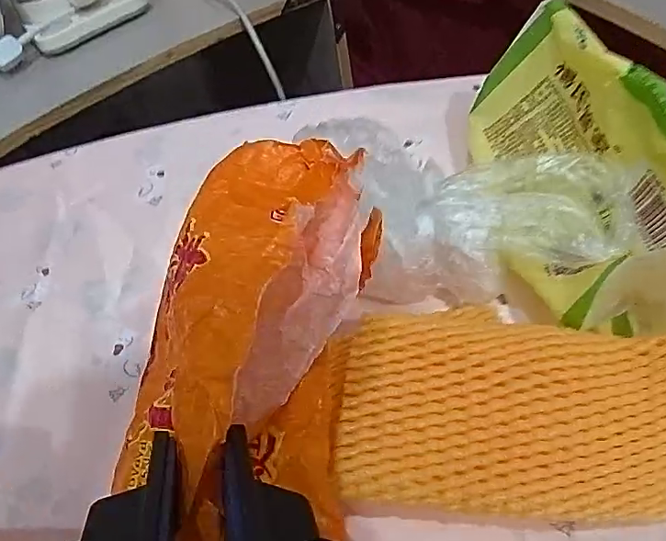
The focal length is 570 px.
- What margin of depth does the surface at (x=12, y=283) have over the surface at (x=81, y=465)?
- The gap is 7.7 centimetres.
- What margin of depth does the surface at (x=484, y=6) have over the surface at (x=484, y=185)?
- The gap is 29.0 centimetres.
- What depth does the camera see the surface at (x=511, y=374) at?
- The camera is 18.4 centimetres from the surface at (x=511, y=374).
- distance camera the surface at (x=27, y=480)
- Roughly 20.5 centimetres from the viewpoint.
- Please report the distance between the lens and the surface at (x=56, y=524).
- Maybe 19.2 centimetres.
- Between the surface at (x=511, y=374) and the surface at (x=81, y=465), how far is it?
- The distance is about 17.2 centimetres.
